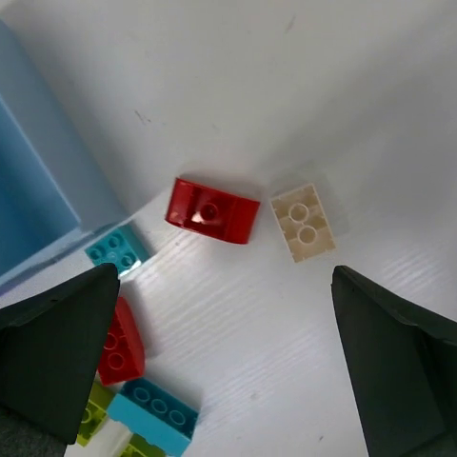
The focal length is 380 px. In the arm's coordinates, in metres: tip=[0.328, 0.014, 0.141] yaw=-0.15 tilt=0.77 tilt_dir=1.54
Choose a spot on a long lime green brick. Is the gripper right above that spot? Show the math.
Long lime green brick: at (94, 414)
Spot straight below the gripper: (249, 236)
Offset right in the picture ≈ -0.117 m
Offset up in the picture ≈ -0.137 m
Picture right, in the arm's axes = (cos(yaw), sin(yaw)) = (cos(-0.15), sin(-0.15)) = (0.989, -0.149)
Picture up, in the arm's axes = (-sin(yaw), cos(yaw)) = (0.149, 0.989)
Move = offset right · picture right + offset up · picture up = -0.117 · (0.989, -0.149) + (-0.137) · (0.149, 0.989) = (-0.136, -0.118) m
Target = tip + move = (0.328, 0.014) + (-0.136, -0.118) = (0.192, -0.104) m
Length of the move = √((-0.136)² + (-0.118)²) = 0.180 m
Lined up (within 0.02 m)? 0.180 ≥ 0.02, so no
